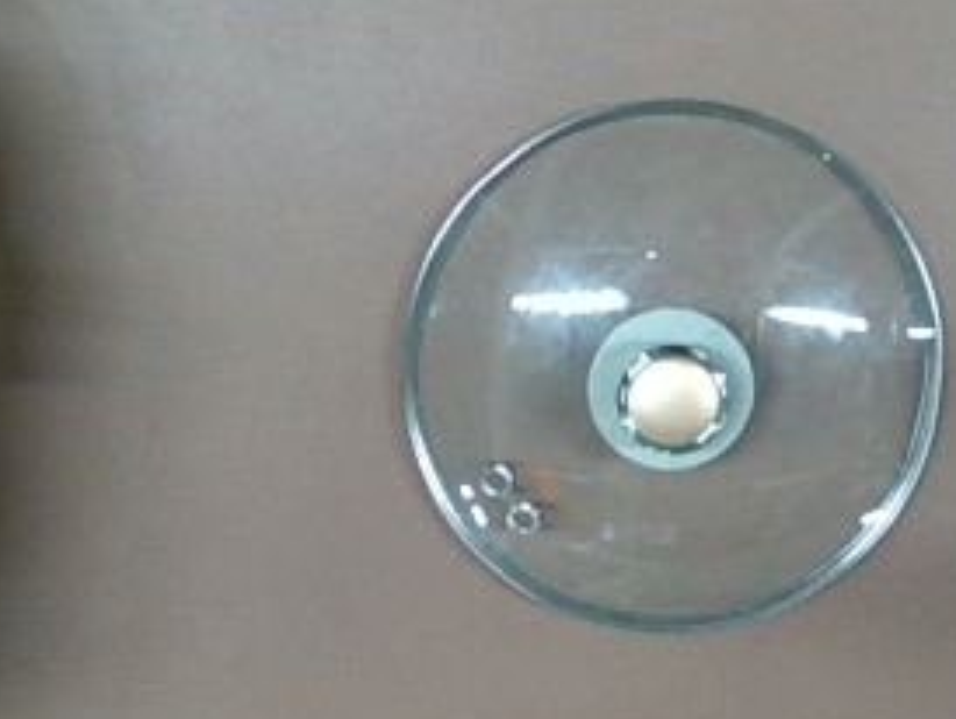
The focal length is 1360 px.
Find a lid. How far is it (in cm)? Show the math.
Pixel: (678, 343)
Edges: (406, 366), (940, 366)
Apparent size = 940 - 406 = 534 px
True size: about 23.9 cm
Distance from the camera = focal length * true size / apparent size = 1360 * 23.9 / 534 = 60.9 cm
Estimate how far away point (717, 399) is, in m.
0.55
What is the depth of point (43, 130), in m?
0.59
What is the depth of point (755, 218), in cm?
59.4
